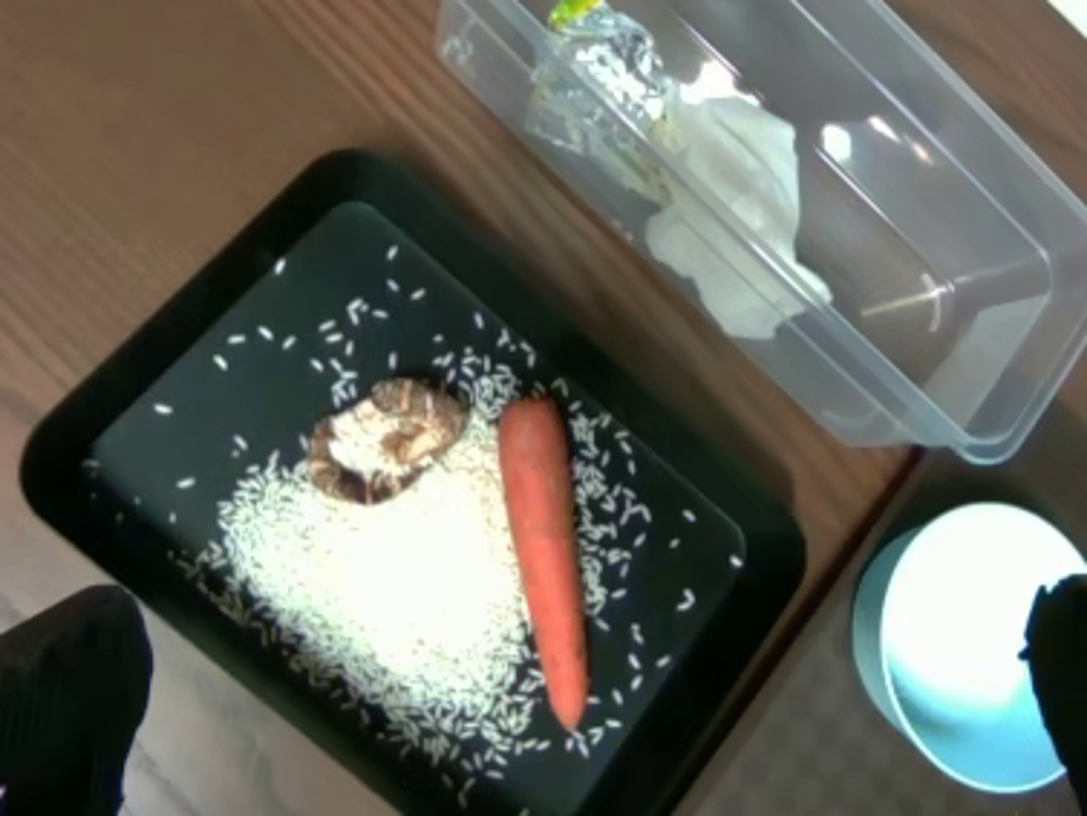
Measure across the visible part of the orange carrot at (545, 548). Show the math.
Physical size ≈ 13.3 cm
Edge pixels: (527, 403), (568, 726)
Size in pixels = √((568 − 527)² + (726 − 403)²) = 326 px
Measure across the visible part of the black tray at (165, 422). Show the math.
Physical size ≈ 19.6 cm
Edge pixels: (273, 706), (592, 349)
Size in pixels = √((592 − 273)² + (706 − 349)²) = 479 px
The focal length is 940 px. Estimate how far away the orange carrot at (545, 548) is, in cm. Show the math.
Distance from the camera = focal length × physical size / size in pixels = 940 × 13.3 / 326 = 38.3 cm
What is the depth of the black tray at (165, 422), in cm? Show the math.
Distance from the camera = focal length × physical size / size in pixels = 940 × 19.6 / 479 = 38.5 cm
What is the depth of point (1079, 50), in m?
0.570
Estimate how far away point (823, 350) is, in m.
0.392
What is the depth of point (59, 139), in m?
0.394
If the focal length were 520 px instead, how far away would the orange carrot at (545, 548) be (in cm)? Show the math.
Distance from the camera = focal length × physical size / size in pixels = 520 × 13.3 / 326 = 21.2 cm
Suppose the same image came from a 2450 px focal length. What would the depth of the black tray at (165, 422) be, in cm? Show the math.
Distance from the camera = focal length × physical size / size in pixels = 2450 × 19.6 / 479 = 100.3 cm
